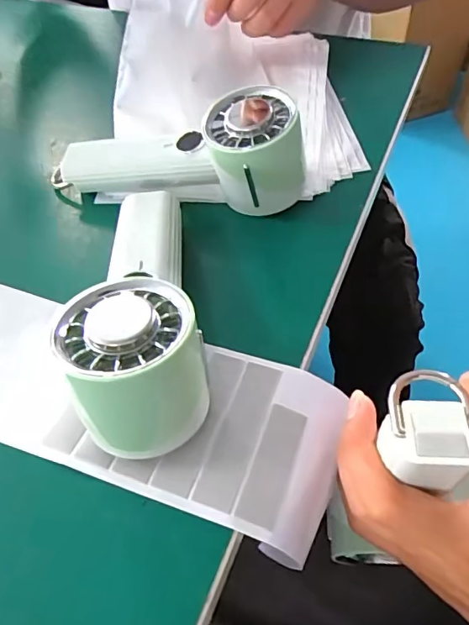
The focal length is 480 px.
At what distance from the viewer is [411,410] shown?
0.653 feet

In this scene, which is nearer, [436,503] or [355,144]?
[436,503]

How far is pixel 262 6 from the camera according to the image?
16.21 inches

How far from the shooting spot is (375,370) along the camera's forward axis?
2.046 feet

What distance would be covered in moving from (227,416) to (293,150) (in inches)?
6.74

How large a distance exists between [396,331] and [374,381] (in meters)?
0.071

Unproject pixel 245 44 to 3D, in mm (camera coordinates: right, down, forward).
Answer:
(10, -257, 457)

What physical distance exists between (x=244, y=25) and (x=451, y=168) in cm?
119.0

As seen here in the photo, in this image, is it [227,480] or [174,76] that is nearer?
[227,480]

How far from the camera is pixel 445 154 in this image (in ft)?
4.739

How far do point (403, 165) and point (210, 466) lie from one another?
1435 millimetres

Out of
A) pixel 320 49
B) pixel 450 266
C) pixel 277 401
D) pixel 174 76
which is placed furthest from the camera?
pixel 450 266

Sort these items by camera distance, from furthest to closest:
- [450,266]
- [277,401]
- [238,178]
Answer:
[450,266]
[238,178]
[277,401]

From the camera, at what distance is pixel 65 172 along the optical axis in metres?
0.352

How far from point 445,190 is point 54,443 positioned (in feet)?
4.787

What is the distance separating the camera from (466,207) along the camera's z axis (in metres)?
1.425

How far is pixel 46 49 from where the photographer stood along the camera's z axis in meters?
0.570

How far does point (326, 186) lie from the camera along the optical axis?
35.3 centimetres

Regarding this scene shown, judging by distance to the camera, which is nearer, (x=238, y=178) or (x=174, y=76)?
(x=238, y=178)

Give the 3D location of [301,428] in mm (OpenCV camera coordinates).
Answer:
(34, 59, 242)

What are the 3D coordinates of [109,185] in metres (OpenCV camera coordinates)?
(-0.092, -0.094, 0.352)

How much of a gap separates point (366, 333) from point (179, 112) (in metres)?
0.377

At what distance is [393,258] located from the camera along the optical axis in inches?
23.83
